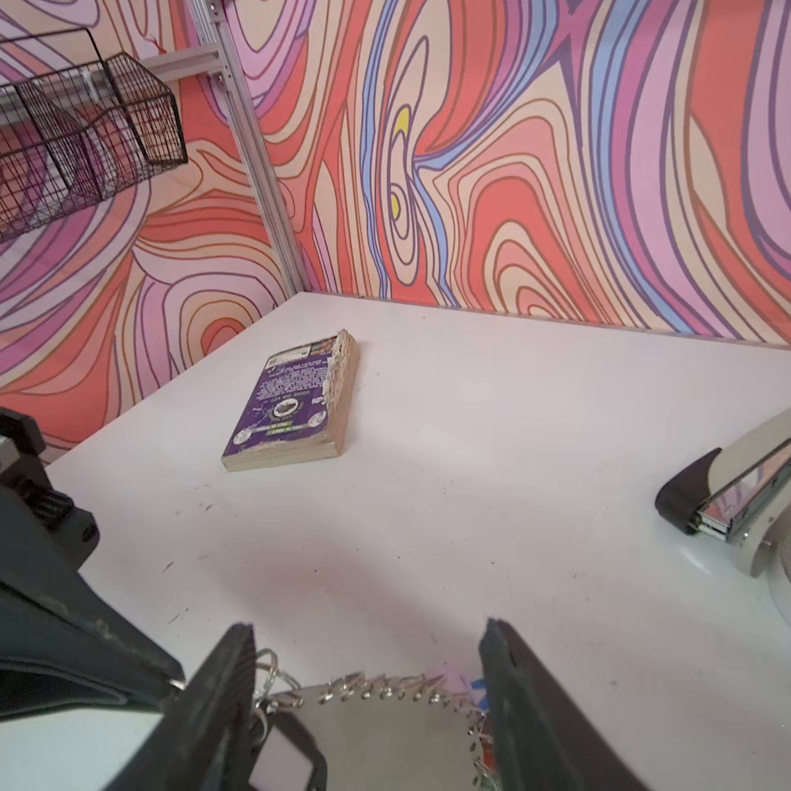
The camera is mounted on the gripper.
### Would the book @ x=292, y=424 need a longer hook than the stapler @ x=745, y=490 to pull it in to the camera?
yes

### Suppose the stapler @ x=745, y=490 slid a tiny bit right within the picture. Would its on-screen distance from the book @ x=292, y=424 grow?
yes

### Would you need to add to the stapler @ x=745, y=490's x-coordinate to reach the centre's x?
no

